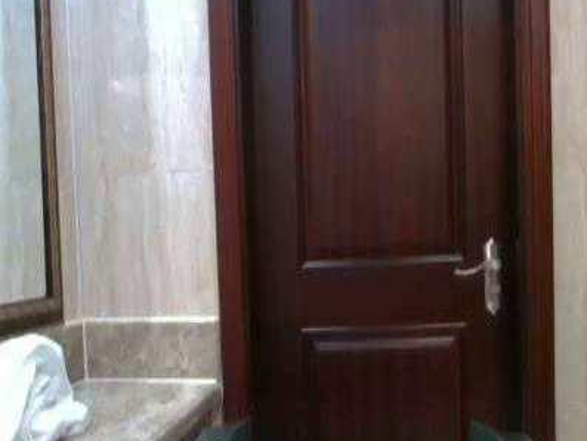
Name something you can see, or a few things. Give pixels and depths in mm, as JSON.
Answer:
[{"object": "towel", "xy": [3, 403], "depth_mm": 812}, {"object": "dark door", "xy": [377, 210], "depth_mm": 1304}]

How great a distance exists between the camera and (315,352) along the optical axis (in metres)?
1.322

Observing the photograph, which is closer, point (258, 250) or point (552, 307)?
point (552, 307)

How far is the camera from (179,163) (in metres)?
1.305

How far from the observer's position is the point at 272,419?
133.3 cm

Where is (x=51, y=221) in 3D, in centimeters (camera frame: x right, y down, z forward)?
(-57.1, 0.4, 120.0)

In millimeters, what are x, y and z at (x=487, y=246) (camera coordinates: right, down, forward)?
(516, 51, 1244)

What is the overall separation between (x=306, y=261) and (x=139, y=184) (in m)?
0.466

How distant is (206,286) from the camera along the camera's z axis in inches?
50.12

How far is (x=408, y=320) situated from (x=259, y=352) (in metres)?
0.417

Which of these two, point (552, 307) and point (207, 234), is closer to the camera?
point (552, 307)

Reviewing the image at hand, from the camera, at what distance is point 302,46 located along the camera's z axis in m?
1.353

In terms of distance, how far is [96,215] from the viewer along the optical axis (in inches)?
52.61

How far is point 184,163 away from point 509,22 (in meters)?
0.882

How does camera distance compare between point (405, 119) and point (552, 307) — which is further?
point (405, 119)

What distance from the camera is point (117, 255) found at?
4.333 feet

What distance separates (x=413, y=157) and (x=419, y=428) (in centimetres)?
55.3

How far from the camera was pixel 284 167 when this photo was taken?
4.439 feet
